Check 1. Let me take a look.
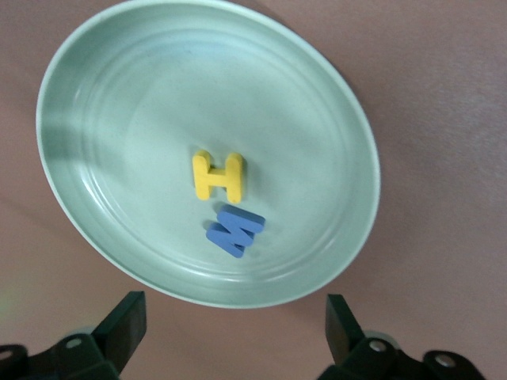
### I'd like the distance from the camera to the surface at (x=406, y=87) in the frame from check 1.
15.5 centimetres

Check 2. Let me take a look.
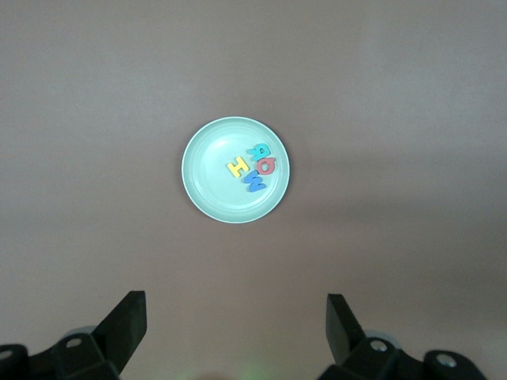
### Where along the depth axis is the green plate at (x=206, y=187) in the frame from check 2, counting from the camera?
59.4 centimetres

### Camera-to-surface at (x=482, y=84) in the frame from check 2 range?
57.6 centimetres

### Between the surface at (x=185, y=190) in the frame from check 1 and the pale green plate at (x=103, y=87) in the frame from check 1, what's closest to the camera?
the pale green plate at (x=103, y=87) in the frame from check 1

